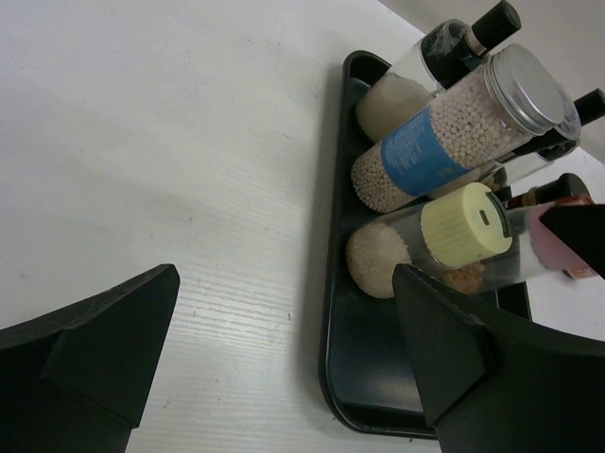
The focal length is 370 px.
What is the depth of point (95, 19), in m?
0.26
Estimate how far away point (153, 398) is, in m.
0.20
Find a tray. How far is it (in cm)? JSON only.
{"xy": [366, 377], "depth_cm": 26.7}
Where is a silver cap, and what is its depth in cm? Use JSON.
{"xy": [522, 84], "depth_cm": 20.8}
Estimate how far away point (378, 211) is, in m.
0.33
